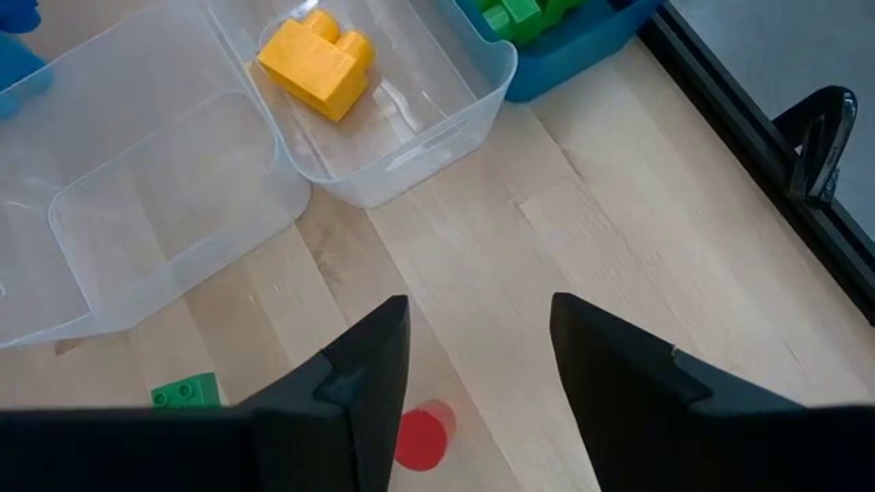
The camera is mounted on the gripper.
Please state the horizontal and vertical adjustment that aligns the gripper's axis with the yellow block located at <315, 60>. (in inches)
3.7 left and 2.7 up

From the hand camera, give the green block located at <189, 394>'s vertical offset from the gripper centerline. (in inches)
5.1 down

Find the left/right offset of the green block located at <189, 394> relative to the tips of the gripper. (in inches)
6.6 left

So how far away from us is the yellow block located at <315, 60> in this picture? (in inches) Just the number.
11.8

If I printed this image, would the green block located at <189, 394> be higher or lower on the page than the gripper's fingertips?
lower

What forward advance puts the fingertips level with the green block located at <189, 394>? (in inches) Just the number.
5.1

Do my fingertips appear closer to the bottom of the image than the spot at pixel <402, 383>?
no

